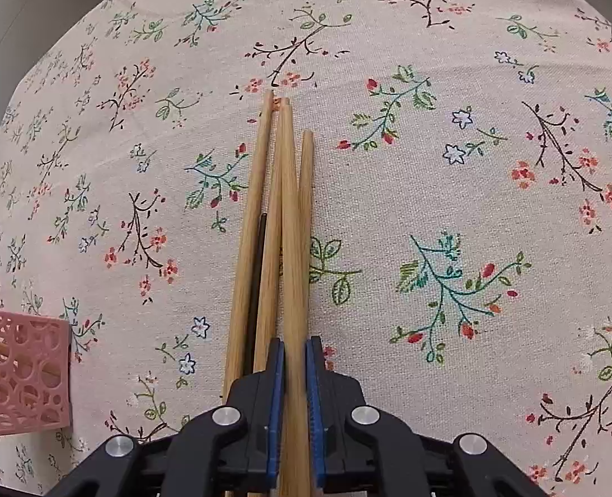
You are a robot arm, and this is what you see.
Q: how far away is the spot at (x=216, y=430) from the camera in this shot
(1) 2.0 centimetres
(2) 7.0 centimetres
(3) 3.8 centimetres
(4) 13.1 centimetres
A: 2
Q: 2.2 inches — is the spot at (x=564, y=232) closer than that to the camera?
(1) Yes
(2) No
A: 2
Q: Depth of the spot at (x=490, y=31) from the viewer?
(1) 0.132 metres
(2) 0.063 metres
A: 1
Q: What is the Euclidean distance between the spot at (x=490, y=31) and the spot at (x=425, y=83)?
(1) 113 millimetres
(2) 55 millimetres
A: 2
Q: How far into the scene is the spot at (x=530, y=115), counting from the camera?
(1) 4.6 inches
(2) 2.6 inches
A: 1
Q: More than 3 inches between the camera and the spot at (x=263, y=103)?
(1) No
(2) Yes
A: 2
